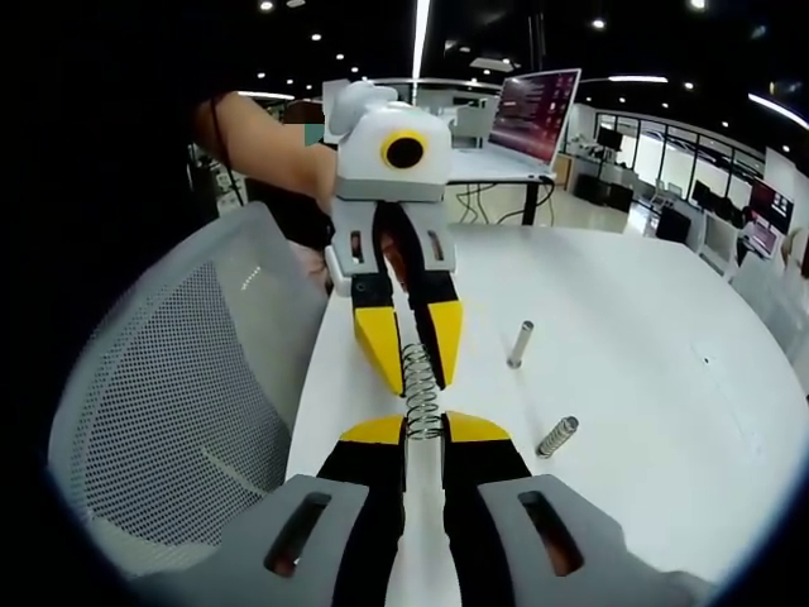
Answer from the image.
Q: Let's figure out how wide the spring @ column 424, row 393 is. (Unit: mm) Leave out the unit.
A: 17
